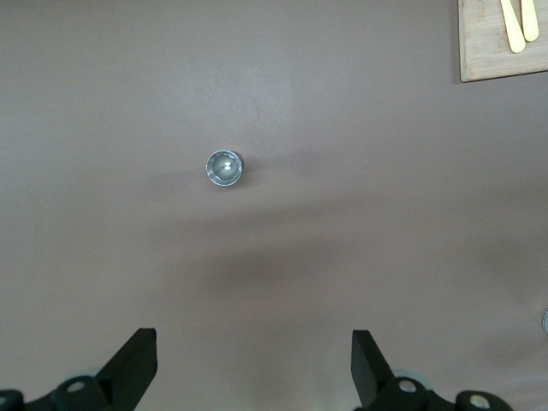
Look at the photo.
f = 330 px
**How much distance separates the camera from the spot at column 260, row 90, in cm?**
53.7

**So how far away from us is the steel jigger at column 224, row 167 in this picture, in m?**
0.529

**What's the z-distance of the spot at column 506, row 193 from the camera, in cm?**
59.0

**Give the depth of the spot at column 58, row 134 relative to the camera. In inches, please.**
21.2

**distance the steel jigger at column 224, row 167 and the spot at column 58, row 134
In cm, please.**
28.0

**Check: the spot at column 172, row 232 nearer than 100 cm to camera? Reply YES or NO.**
YES

